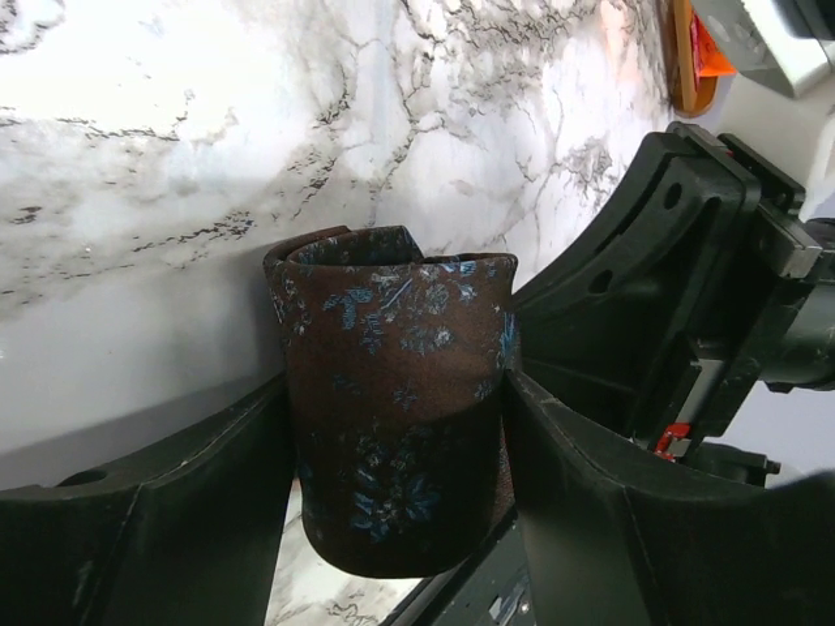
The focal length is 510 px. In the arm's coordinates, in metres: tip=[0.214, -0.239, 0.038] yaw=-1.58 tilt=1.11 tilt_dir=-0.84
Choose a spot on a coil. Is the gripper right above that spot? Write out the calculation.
Coil: at (392, 390)
Spot straight below the gripper: (327, 366)
Error right in the image: about -0.030 m, after correcting for the viewing angle (in raw pixels, the point is right of the landing spot)
Error up in the image: about 0.012 m, after correcting for the viewing angle (in raw pixels, the point is below the landing spot)
Image right, in the arm's axes = (cos(yaw), sin(yaw)) = (cos(-1.58), sin(-1.58)) = (-0.009, -1.000)
Image up, in the arm's axes = (-sin(yaw), cos(yaw)) = (1.000, -0.009)
Move = error right * image right + error up * image up = -0.030 * (-0.009, -1.000) + 0.012 * (1.000, -0.009) = (0.012, 0.030) m
Target = tip + move = (0.214, -0.239) + (0.012, 0.030) = (0.226, -0.209) m
Distance to move = sqrt(0.012^2 + 0.030^2) = 0.032 m
Lined up (within 0.02 m)? 0.032 >= 0.02, so no
